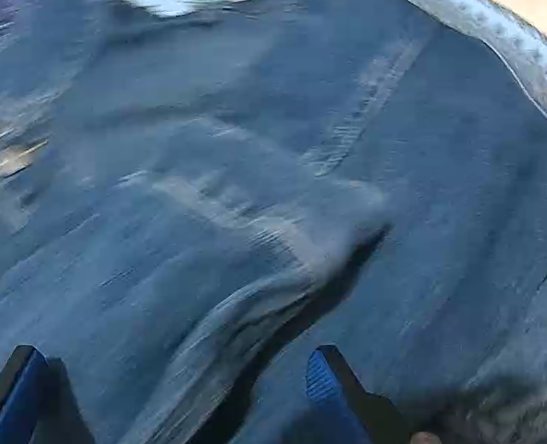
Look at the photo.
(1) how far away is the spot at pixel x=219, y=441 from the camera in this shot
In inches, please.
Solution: ~5.0 in
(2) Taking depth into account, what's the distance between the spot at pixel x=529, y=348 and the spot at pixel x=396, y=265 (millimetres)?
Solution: ~59 mm
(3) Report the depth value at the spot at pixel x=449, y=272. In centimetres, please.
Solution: ~15.9 cm
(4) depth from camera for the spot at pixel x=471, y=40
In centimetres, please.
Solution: ~22.6 cm
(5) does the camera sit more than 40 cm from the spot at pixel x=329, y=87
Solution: no
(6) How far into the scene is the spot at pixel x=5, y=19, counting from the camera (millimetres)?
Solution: ~367 mm
